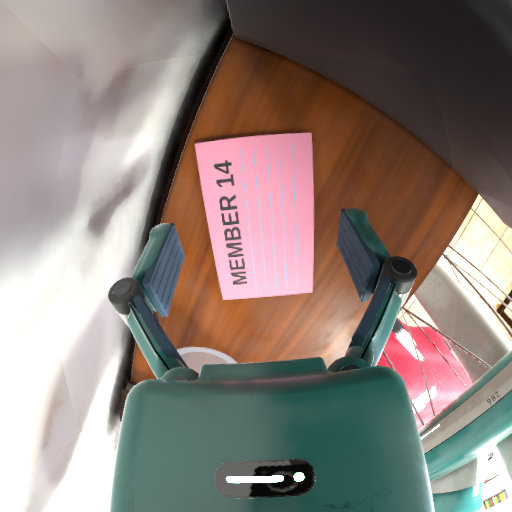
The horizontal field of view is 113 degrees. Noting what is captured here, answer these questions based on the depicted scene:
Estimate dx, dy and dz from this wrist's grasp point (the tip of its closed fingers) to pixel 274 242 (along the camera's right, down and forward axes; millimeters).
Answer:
(12, 0, 55)

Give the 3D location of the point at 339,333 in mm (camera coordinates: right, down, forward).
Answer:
(84, 78, 244)

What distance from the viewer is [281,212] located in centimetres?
18.0

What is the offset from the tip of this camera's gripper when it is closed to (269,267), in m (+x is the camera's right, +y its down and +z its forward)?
(0.009, 0.019, 0.065)

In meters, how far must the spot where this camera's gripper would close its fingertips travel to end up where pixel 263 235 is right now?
0.052

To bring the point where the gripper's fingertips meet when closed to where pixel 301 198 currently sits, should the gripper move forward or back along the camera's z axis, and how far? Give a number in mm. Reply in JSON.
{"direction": "forward", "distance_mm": 39}

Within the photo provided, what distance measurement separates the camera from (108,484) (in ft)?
1.095

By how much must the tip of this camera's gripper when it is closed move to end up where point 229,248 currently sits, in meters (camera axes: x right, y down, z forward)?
(-0.021, 0.005, 0.057)

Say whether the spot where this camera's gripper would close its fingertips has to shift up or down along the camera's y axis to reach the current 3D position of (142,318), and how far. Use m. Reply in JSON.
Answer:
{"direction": "down", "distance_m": 0.033}

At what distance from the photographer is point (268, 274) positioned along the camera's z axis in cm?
20.5

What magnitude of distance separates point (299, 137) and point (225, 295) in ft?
0.446

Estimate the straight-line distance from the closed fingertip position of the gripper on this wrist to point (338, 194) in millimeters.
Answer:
77

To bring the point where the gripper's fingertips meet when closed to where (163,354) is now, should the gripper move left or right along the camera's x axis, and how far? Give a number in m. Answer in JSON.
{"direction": "left", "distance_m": 0.032}

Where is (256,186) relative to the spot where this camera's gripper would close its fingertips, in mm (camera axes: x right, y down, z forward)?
(-1, -37, 34)

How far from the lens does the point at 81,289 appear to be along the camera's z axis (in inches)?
4.35

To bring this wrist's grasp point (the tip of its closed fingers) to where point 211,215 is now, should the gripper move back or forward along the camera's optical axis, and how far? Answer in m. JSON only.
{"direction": "forward", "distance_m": 0.044}

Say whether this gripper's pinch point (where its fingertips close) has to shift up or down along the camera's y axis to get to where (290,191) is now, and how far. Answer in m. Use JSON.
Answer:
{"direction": "up", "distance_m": 0.034}

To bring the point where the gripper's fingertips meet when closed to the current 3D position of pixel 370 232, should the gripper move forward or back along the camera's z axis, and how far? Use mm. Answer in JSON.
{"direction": "back", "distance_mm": 25}

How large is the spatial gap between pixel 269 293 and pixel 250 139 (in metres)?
0.122

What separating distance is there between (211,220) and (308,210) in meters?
0.069
